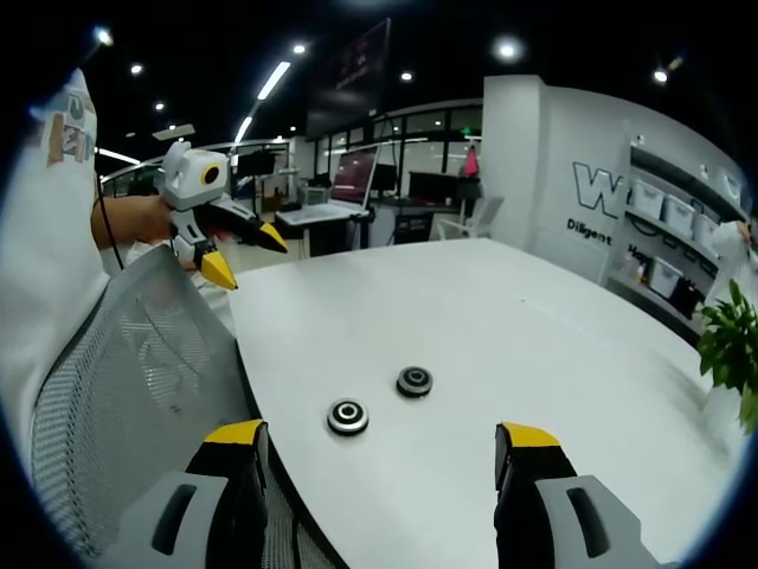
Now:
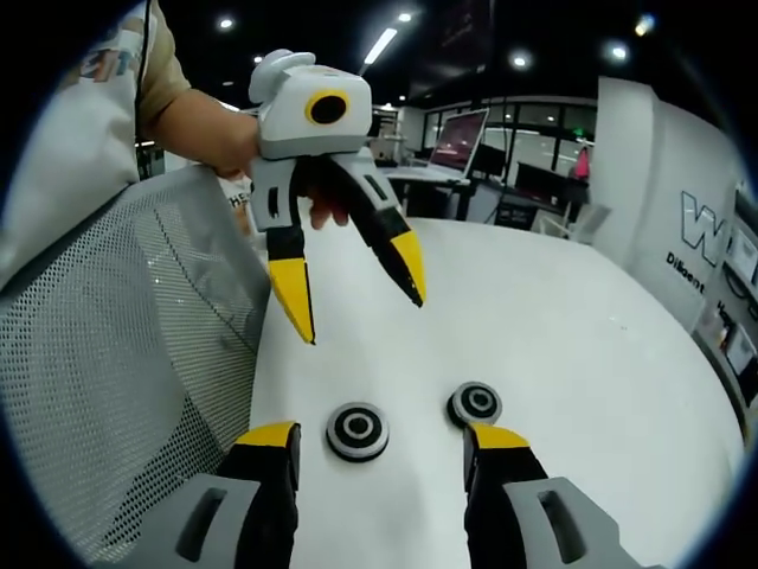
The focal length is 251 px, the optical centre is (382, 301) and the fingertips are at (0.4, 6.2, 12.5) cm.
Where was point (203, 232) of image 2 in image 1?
[175, 305]
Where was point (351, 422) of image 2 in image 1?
[343, 410]
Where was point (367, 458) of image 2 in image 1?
[359, 430]
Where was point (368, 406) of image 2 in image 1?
[350, 399]
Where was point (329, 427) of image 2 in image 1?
[329, 415]
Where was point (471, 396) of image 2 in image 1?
[410, 375]
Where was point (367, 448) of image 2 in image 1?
[357, 423]
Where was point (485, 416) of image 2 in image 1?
[421, 385]
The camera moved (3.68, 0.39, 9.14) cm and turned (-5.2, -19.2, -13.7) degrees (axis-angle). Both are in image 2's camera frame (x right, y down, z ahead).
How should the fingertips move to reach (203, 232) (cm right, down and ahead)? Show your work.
Same point in image 1: (175, 305)
Lens distortion: too large to triangulate
Estimated depth ≈ 21.3 cm
Right of the camera ≈ -19.3 cm
Down from the camera ≈ -7.4 cm
From the fingertips = (right, down, depth) - fingertips = (-19.3, -7.4, 21.3) - (0.4, 6.2, 12.5) = (-19.7, -13.6, 8.8) cm
Would the fingertips close on that exact spot? no
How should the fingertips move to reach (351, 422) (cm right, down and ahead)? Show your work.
Same point in image 1: (343, 410)
Lens distortion: too large to triangulate
Estimated depth ≈ 15.2 cm
Right of the camera ≈ -2.0 cm
Down from the camera ≈ 8.0 cm
From the fingertips = (right, down, depth) - fingertips = (-2.0, 8.0, 15.2) - (0.4, 6.2, 12.5) = (-2.4, 1.8, 2.7) cm
Would the fingertips close on that exact spot? no
